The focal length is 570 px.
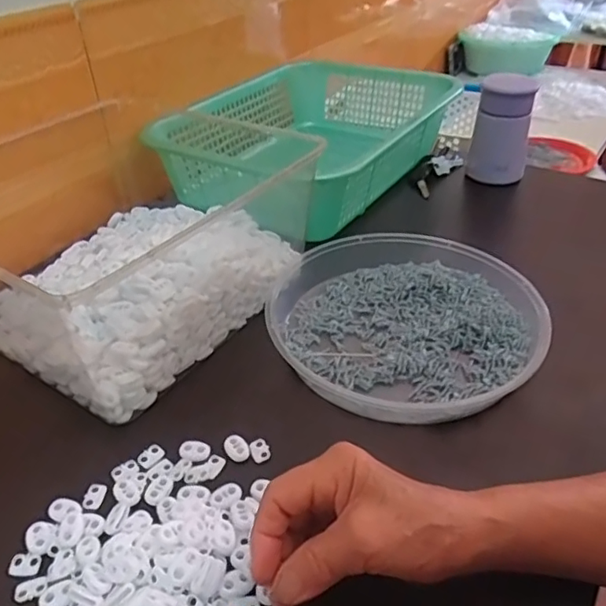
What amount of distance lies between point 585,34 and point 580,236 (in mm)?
1154

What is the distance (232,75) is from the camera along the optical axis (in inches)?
35.15

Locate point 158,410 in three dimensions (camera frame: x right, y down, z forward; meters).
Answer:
(-0.117, 0.087, 0.455)

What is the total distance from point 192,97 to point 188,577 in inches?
29.98

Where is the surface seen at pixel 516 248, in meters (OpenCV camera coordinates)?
(0.307, -0.079, 0.827)

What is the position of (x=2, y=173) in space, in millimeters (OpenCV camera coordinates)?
(-354, -153, 652)

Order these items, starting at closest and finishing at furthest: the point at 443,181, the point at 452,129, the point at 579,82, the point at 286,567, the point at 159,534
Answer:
1. the point at 286,567
2. the point at 159,534
3. the point at 443,181
4. the point at 452,129
5. the point at 579,82

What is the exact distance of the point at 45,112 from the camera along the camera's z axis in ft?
1.969

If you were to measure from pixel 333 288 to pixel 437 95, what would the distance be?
40.4cm

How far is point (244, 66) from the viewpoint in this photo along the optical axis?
0.881 meters

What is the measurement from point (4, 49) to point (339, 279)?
39.2 cm

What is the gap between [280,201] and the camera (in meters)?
0.592

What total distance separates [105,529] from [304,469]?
15.4 cm

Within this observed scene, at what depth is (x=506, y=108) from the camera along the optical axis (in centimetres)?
69.9

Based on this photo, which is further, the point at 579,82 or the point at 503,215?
the point at 579,82

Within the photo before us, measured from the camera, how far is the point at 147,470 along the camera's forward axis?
40.8 centimetres

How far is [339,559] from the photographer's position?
28.8 cm

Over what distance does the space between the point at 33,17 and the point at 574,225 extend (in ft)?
2.299

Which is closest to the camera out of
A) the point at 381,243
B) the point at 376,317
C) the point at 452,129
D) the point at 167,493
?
the point at 167,493

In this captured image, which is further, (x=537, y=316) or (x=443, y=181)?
(x=443, y=181)

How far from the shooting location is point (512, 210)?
79.1 cm

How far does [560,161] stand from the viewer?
1087mm

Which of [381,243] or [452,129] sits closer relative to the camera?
[381,243]
